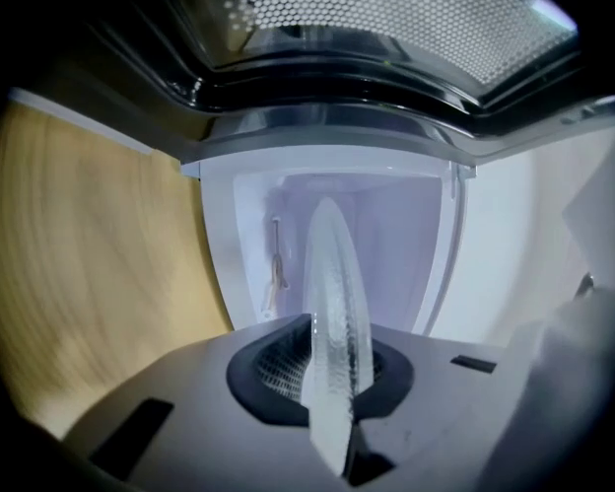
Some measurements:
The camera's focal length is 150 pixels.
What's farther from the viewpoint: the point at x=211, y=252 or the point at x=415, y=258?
the point at x=415, y=258

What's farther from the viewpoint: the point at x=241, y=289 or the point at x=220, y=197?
the point at x=241, y=289

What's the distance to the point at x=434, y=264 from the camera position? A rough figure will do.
about 0.12 m

